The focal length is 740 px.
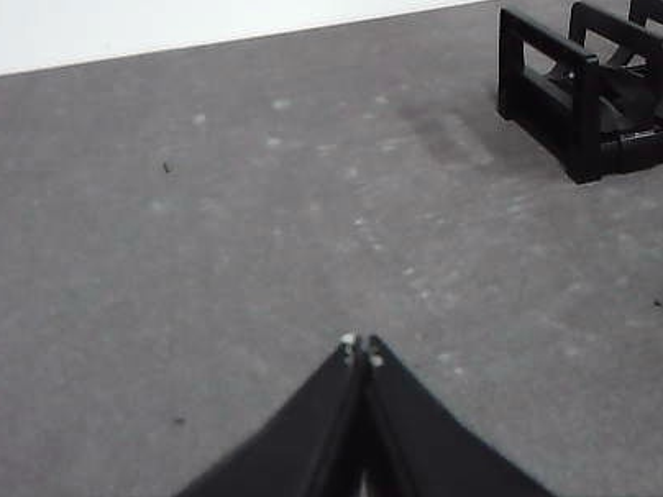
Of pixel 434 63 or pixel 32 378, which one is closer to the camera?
pixel 32 378

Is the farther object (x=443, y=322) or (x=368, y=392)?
(x=443, y=322)

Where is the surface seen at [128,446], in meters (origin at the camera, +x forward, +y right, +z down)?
(0.303, -0.080, 0.078)

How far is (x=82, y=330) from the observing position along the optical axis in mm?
367

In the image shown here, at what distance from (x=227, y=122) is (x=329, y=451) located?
0.500m

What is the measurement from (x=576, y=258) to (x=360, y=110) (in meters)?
0.242

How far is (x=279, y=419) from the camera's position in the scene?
3.95 inches

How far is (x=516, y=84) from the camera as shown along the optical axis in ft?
1.702

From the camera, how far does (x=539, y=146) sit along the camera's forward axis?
1.606 ft

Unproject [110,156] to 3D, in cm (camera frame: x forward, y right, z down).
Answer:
(53.3, -15.6, -6.5)

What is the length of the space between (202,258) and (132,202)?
89mm

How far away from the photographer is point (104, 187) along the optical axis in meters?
0.494

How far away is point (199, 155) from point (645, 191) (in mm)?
293

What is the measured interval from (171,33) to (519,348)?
0.537 m

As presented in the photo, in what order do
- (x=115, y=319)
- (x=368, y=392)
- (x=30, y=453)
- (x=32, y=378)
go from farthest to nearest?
1. (x=115, y=319)
2. (x=32, y=378)
3. (x=30, y=453)
4. (x=368, y=392)

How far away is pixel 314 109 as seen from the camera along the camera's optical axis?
57.5 centimetres

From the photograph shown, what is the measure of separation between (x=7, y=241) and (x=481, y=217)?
0.276m

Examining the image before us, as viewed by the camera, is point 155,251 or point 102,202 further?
point 102,202

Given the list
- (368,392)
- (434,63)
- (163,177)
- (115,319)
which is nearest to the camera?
(368,392)

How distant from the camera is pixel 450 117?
54.1cm

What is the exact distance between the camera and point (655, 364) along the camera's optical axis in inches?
12.27

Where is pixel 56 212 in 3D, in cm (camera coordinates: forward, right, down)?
(47.1, -17.0, -2.3)

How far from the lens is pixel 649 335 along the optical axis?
327mm
